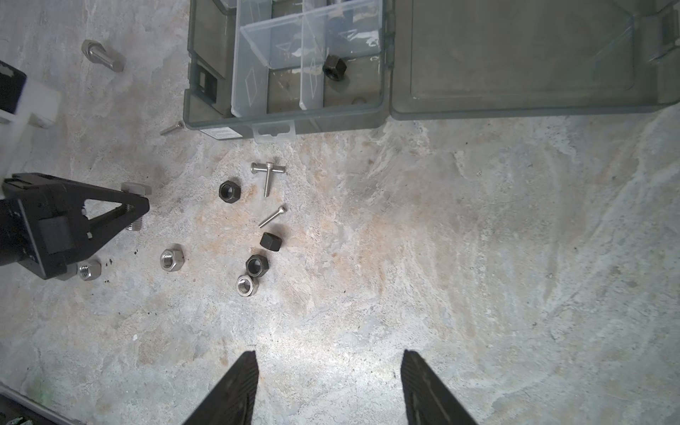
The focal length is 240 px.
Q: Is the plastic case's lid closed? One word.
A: No
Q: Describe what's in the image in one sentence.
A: A top-down view of a mottled grey surface with scattered nuts and screws, an open divided plastic case at the top, a black gripper reaching in from the left and two dark fingertips at the bottom edge.
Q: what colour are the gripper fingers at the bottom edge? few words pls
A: Black
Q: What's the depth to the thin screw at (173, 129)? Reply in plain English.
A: The thin screw at (173, 129) lies at roughly 12.0 in from the camera.
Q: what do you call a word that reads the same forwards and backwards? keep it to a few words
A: A palindrome
